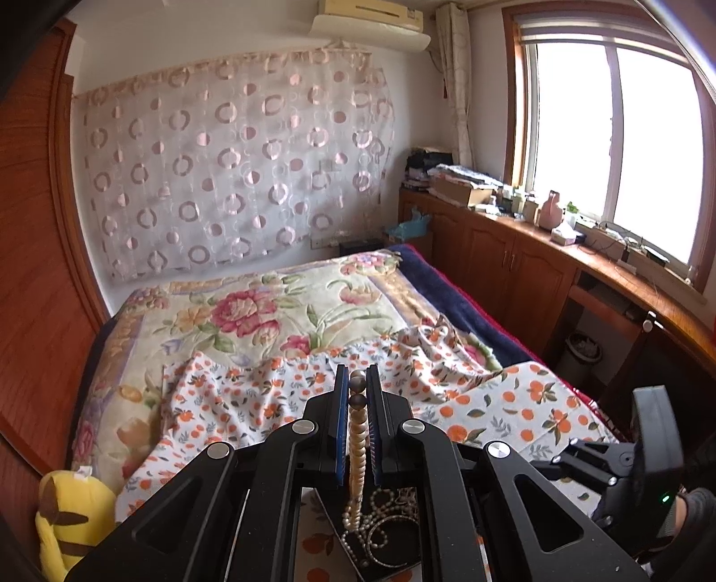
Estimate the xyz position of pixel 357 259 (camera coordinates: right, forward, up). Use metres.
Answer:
(0.001, 1.358, 0.222)

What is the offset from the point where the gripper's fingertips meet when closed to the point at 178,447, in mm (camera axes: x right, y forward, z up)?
(-378, 303, -267)

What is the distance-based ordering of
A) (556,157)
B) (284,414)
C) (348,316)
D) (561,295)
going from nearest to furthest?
(284,414), (348,316), (561,295), (556,157)

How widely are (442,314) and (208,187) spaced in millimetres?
1618

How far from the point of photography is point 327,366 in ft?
2.54

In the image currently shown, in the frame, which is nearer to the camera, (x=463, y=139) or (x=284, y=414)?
(x=284, y=414)

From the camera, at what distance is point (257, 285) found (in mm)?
1138

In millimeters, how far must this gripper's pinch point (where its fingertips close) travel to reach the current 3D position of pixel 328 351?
710

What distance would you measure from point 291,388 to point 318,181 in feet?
5.14

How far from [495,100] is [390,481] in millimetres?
2222

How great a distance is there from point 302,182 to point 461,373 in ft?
5.46

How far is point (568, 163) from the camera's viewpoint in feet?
3.88

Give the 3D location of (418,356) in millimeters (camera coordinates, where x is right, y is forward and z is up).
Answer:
(168, 738, -142)

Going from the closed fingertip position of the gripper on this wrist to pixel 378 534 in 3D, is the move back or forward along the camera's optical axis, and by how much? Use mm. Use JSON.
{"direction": "forward", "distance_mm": 71}

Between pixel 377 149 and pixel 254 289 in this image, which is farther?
pixel 377 149

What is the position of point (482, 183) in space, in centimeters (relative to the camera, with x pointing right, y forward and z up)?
(77.4, 146.7, 75.3)

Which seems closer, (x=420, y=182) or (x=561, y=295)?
(x=561, y=295)

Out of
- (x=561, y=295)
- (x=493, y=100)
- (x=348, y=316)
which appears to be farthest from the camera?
(x=493, y=100)

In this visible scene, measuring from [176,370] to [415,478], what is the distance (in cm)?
86.7

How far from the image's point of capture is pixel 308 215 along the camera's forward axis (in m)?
1.92

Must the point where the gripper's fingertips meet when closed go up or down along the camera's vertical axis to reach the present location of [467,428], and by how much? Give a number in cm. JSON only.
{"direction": "down", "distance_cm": 12.6}

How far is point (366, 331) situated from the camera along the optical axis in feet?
2.99

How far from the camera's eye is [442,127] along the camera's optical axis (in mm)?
1837

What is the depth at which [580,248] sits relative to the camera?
1.06 m

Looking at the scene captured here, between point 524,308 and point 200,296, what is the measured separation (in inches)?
63.31

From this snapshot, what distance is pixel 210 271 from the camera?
5.888 feet

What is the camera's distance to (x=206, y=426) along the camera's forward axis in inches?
20.78
